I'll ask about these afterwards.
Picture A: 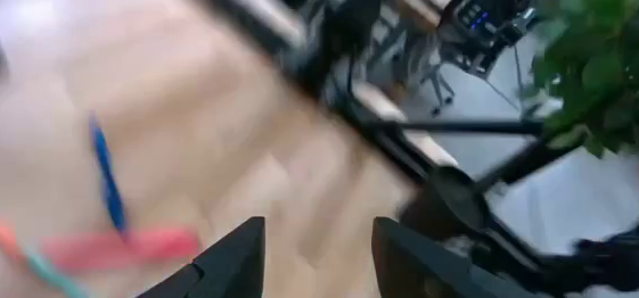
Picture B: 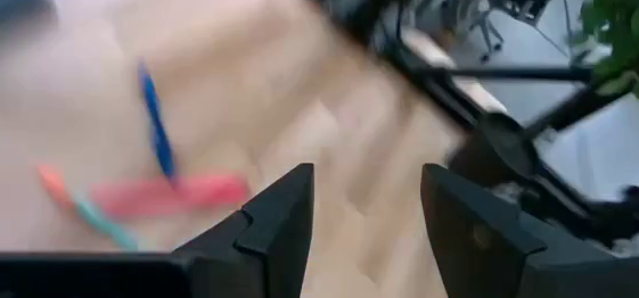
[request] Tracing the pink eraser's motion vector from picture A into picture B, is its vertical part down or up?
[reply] up
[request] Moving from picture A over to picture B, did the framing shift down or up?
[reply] down
